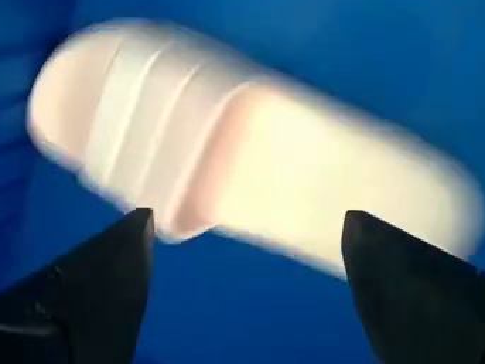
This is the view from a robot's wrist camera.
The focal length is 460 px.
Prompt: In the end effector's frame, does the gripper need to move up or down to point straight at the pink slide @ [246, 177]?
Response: down

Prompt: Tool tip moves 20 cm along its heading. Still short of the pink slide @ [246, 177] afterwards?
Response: nope

